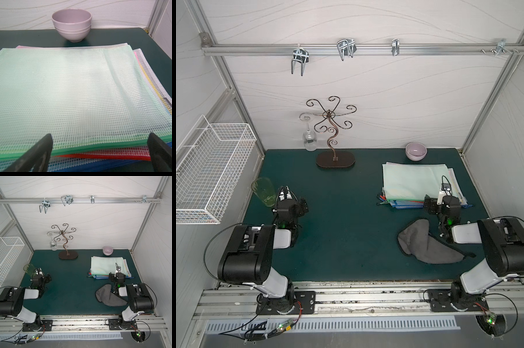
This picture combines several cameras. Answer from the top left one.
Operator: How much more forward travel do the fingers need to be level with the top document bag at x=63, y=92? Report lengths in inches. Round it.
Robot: About 4 inches.
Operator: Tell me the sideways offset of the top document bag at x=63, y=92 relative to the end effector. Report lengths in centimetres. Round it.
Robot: 7 centimetres to the left.
